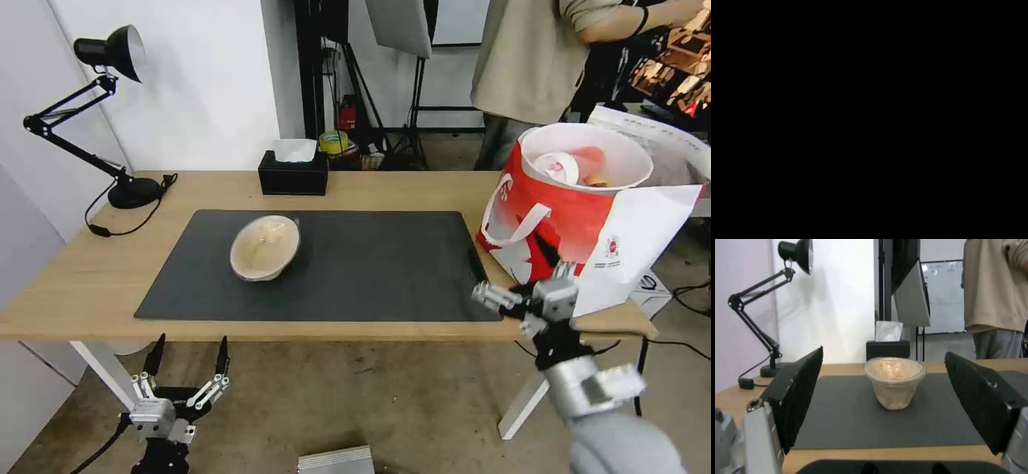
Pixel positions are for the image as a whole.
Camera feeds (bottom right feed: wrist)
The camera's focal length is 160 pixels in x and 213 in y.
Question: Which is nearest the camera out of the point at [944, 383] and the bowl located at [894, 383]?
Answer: The bowl located at [894, 383]

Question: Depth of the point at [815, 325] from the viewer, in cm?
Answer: 86.9 centimetres

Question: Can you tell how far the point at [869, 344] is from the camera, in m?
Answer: 0.712 metres

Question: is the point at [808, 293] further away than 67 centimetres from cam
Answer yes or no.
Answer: Yes

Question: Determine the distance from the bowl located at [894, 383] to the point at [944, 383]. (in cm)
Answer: 29.9 centimetres

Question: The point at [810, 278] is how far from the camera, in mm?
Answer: 845 millimetres

